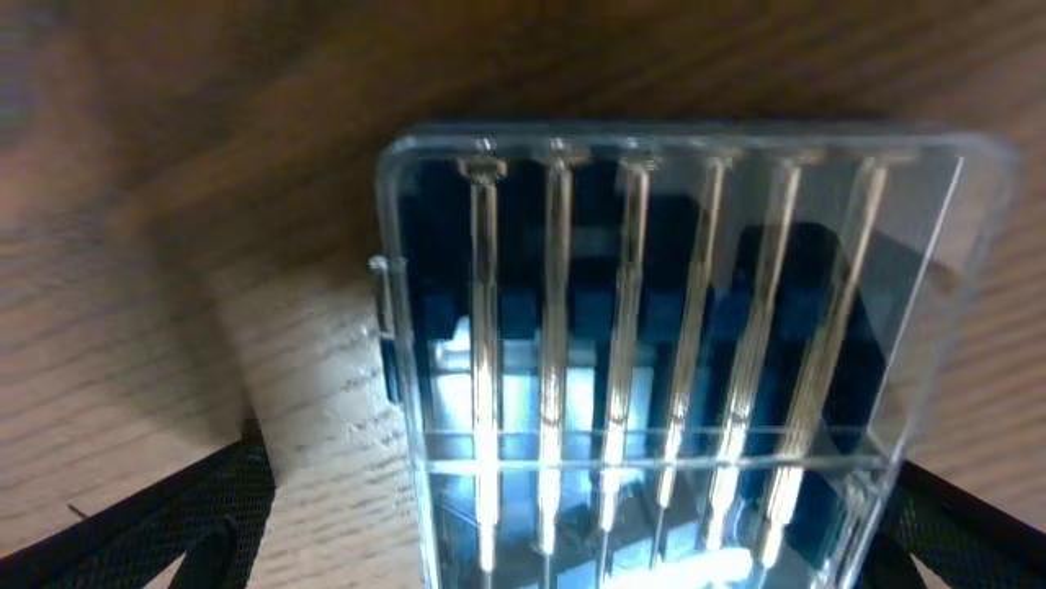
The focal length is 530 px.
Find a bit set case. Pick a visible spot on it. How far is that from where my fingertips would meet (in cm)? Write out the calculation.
Where the fingertips would meet: pixel (517, 487), depth ≈ 9.5 cm
Bit set case: pixel (674, 292), depth ≈ 7.5 cm
Ahead = object depth - fingertip depth = 7.5 - 9.5 = -2.0 cm
Right of the fingertips ≈ 2.2 cm
Down from the fingertips ≈ -3.5 cm
Distance = √(ahead² + right² + down²) = √((-2.0)² + 2.2² + (-3.5)²) = 4.6 cm
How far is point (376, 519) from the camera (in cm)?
10.3
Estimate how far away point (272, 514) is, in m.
0.10
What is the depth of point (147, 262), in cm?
8.0
